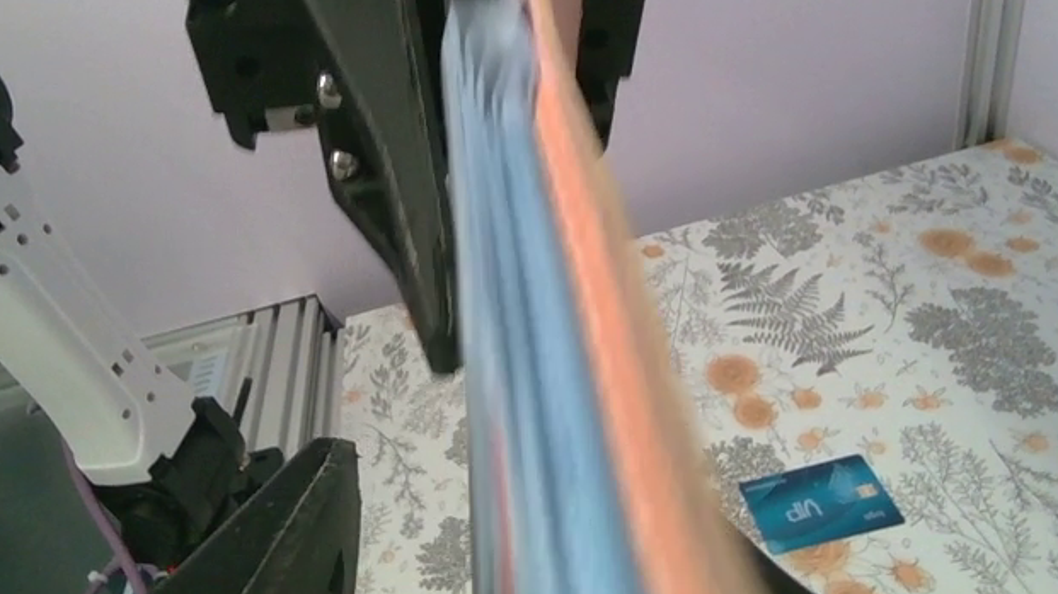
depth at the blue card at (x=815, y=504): 47.1 cm
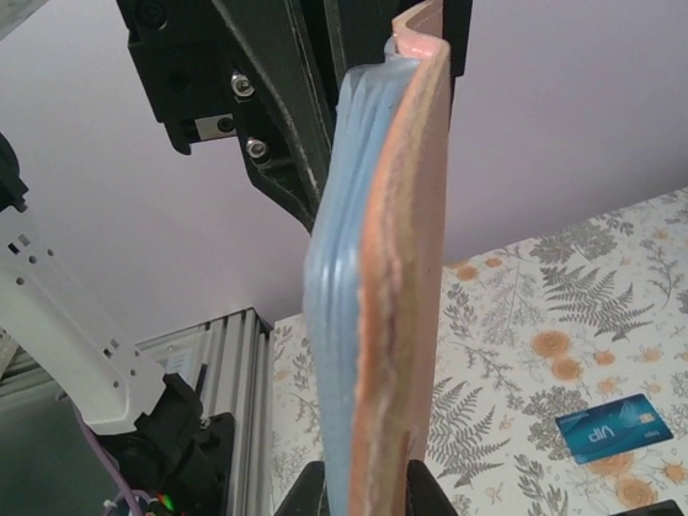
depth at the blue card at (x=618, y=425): 47.7 cm
